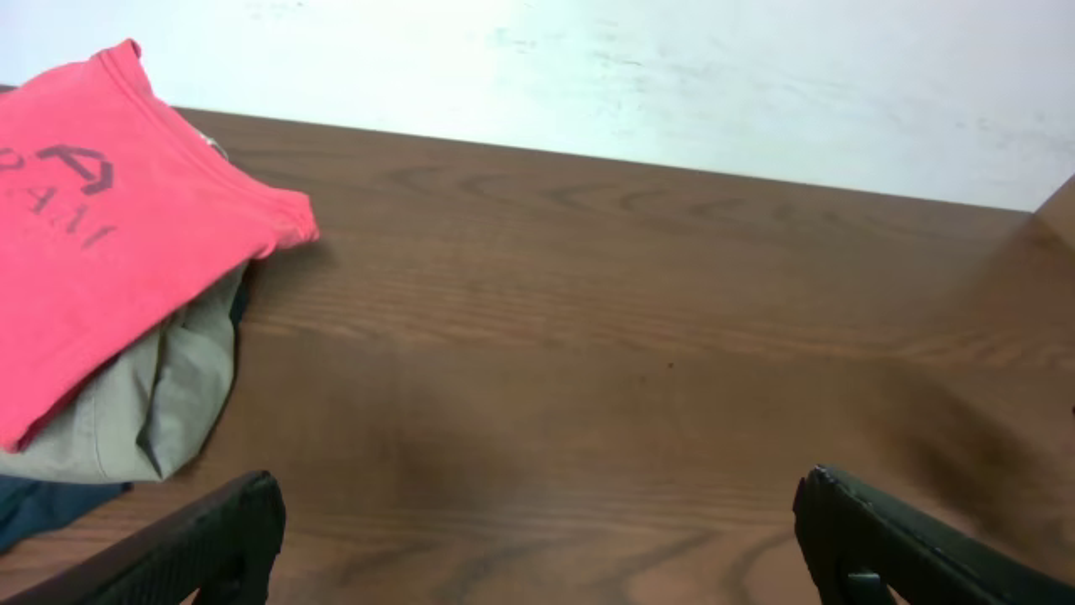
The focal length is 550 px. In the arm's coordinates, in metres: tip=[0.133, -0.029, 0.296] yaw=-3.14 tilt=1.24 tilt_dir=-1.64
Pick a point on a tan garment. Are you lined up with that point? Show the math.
Tan garment: at (160, 395)
Going straight down, the gripper lands: below the image
Offset right in the image ≈ -0.209 m
Offset up in the image ≈ 0.171 m
Image right, in the arm's axes = (cos(yaw), sin(yaw)) = (cos(-3.14), sin(-3.14)) = (-1.000, -0.002)
Image up, in the arm's axes = (-sin(yaw), cos(yaw)) = (0.002, -1.000)
Move = offset right · image right + offset up · image up = -0.209 · (-1.000, -0.002) + 0.171 · (0.002, -1.000) = (0.209, -0.171) m
New position = tip + move = (0.133, -0.029) + (0.209, -0.171) = (0.342, -0.200) m
Distance to move = √(0.209² + (-0.171)²) = 0.270 m
Lined up (within 0.02 m)? 0.270 ≥ 0.02, so no
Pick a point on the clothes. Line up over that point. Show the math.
Clothes: at (101, 236)
Going straight down, the gripper lands: below the image
Offset right in the image ≈ -0.243 m
Offset up in the image ≈ 0.220 m
Image right, in the arm's axes = (cos(yaw), sin(yaw)) = (cos(-3.14), sin(-3.14)) = (-1.000, -0.002)
Image up, in the arm's axes = (-sin(yaw), cos(yaw)) = (0.002, -1.000)
Move = offset right · image right + offset up · image up = -0.243 · (-1.000, -0.002) + 0.220 · (0.002, -1.000) = (0.243, -0.220) m
New position = tip + move = (0.133, -0.029) + (0.243, -0.220) = (0.376, -0.249) m
Distance to move = √(0.243² + (-0.220)²) = 0.328 m
Lined up already (within 0.02 m)? 0.328 ≥ 0.02, so no
